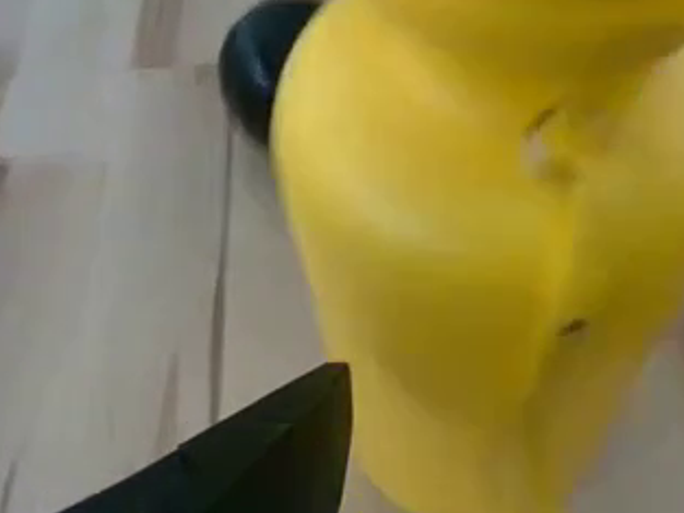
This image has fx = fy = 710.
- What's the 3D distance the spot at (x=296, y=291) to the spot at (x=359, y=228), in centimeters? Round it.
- 15 centimeters
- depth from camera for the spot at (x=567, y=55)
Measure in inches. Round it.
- 3 inches
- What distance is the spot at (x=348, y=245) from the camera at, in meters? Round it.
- 0.10 meters
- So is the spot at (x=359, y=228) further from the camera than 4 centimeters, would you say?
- yes
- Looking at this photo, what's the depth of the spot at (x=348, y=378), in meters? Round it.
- 0.11 meters
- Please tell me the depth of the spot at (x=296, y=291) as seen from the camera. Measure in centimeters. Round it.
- 24 centimeters
